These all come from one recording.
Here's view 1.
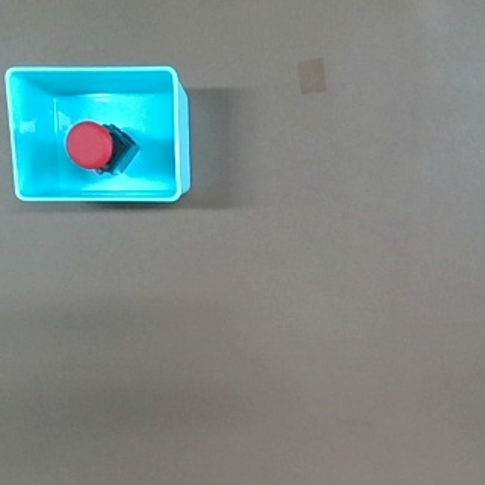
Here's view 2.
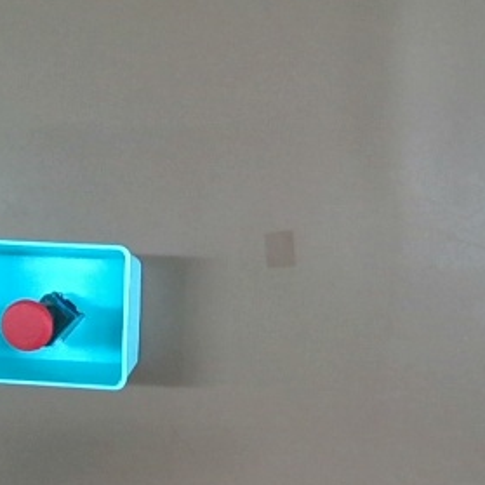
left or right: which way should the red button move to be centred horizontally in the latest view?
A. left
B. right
B.
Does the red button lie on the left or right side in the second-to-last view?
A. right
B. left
B.
